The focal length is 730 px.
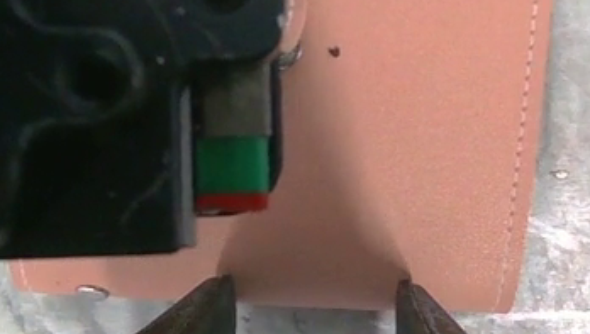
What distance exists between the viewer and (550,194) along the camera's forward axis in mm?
160

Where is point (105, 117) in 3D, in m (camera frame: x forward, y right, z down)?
(0.043, -0.011, -0.003)

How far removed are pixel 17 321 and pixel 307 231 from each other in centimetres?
7.1

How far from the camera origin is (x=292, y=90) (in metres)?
0.14

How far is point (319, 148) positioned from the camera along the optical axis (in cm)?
14.6

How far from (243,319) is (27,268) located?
1.88 inches

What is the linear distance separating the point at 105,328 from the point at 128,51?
134mm

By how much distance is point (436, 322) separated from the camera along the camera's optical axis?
111 mm

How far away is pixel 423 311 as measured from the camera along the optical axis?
0.12 meters

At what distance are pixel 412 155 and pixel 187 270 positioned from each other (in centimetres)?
5.3

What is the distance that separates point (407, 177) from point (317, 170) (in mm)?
18

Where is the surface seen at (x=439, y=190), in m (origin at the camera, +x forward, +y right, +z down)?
(0.146, 0.029, 0.005)

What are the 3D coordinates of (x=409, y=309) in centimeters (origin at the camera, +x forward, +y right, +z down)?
(12.2, 1.9, 2.4)

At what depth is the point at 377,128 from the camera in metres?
0.14

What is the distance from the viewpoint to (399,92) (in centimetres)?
14.4

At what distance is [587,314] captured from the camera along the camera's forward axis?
0.16m

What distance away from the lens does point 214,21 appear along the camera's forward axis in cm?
4.6

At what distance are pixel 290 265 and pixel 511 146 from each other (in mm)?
51
